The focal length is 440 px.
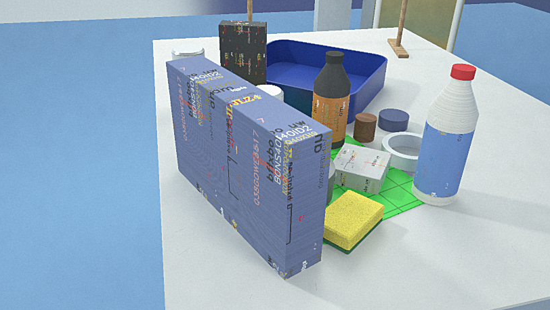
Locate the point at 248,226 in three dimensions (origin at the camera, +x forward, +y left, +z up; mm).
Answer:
(557, 33, -91)

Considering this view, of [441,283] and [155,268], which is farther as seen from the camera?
[155,268]

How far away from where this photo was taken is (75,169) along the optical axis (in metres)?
2.207

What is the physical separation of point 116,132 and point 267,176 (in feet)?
7.461

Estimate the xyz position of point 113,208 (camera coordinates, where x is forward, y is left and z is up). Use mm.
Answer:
(1942, 715, -237)

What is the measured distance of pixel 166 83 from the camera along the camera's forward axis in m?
1.050

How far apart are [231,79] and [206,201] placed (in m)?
0.191

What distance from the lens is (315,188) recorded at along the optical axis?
0.477 m

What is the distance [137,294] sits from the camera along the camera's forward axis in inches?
60.28

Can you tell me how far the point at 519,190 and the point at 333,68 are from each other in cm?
35.3

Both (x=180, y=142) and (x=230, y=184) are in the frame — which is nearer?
(x=230, y=184)

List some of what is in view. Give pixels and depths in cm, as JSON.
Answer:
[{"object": "bottle", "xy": [446, 139], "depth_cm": 59.0}, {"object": "box", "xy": [252, 161], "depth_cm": 49.5}, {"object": "cylinder", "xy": [393, 120], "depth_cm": 83.8}]

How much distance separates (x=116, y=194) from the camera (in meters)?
2.034

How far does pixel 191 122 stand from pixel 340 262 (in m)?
0.277

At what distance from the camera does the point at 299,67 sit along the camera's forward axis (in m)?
1.143

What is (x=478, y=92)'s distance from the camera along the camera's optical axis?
1.029m

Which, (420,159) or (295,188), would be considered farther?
(420,159)

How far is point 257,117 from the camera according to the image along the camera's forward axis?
0.475 m
